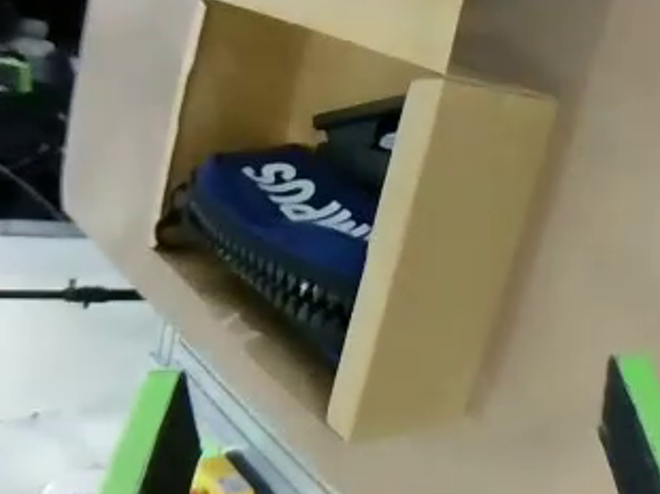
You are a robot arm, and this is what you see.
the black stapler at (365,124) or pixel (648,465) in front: pixel (648,465)
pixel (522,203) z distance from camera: 37.1 centimetres
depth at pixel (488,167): 34.7 centimetres
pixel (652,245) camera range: 32.4 centimetres
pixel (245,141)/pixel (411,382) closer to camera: pixel (411,382)
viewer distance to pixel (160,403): 13.2 centimetres
